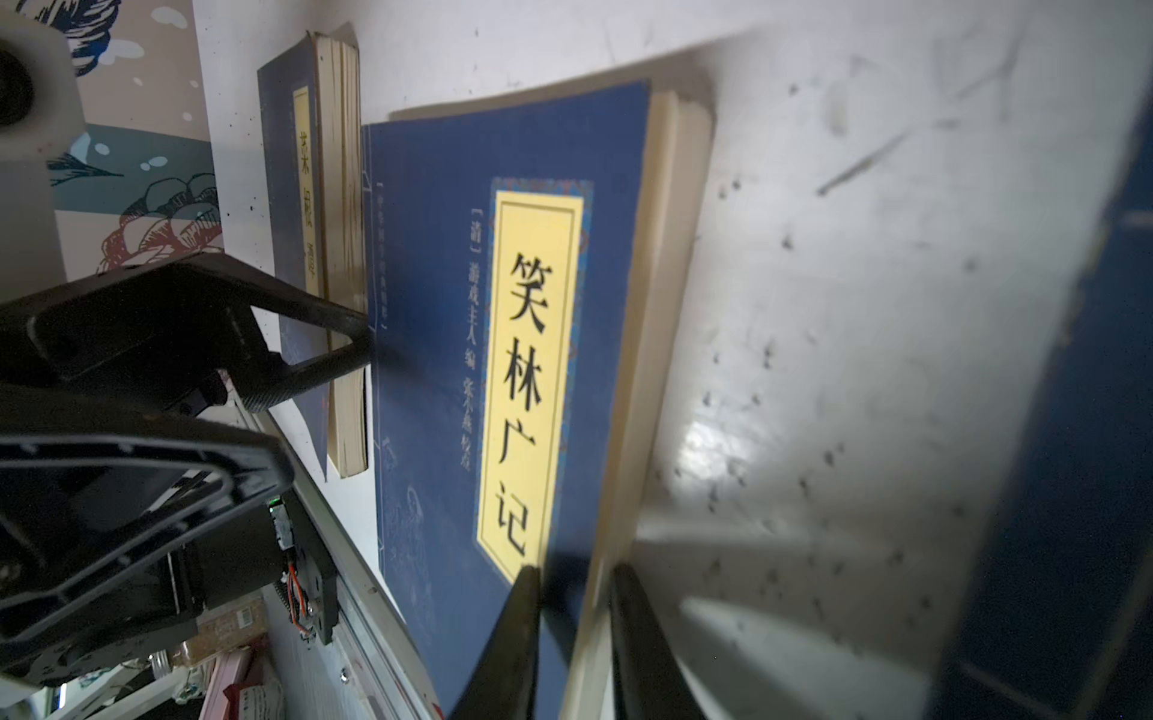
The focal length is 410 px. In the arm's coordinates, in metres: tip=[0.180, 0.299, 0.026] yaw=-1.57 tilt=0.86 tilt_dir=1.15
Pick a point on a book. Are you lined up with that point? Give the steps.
Book: at (530, 208)
Going straight down, the gripper lands at: (570, 585)
Error right in the image ≈ -0.008 m
Error up in the image ≈ 0.080 m
Image right, in the arm's axes = (cos(yaw), sin(yaw)) = (cos(-1.57), sin(-1.57)) = (0.001, -1.000)
Image up, in the arm's axes = (-sin(yaw), cos(yaw)) = (1.000, 0.001)
Move = error right × image right + error up × image up = -0.008 × (0.001, -1.000) + 0.080 × (1.000, 0.001) = (0.080, 0.008) m
Goal = tip + move = (0.180, 0.299) + (0.080, 0.008) = (0.260, 0.307) m
Length of the move = √(0.080² + 0.008²) = 0.080 m
Lined up (within 0.02 m)? 0.080 ≥ 0.02, so no
